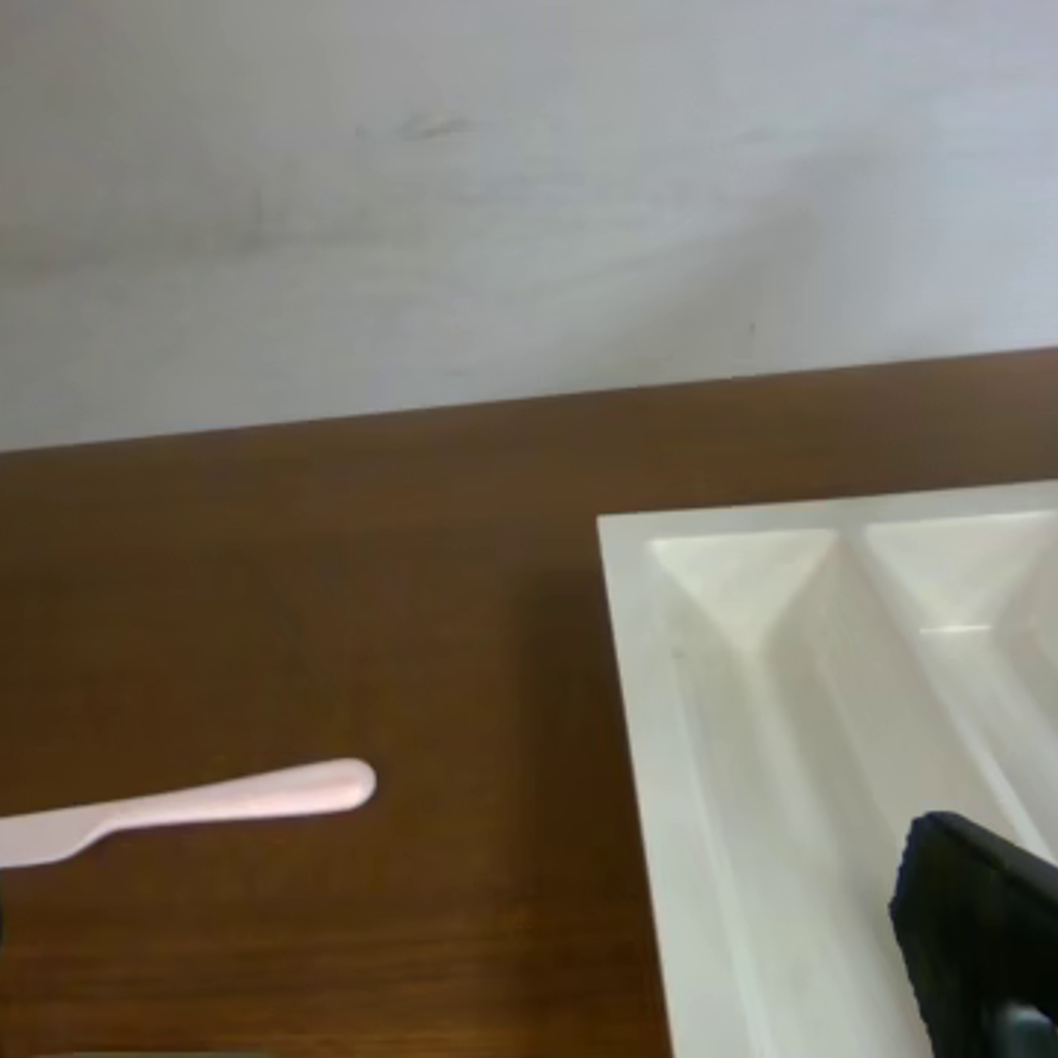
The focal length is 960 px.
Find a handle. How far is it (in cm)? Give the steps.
Position in the image: (315, 789)
Edges: (105, 824), (375, 779)
Apparent size = sqrt((375 - 105)^2 + (824 - 779)^2) = 274 px
Real size: about 9.4 cm
Depth = focal length * real size / apparent size = 960 * 9.4 / 274 = 32.9 cm
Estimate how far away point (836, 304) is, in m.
0.57
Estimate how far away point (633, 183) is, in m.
0.54
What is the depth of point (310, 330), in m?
0.59
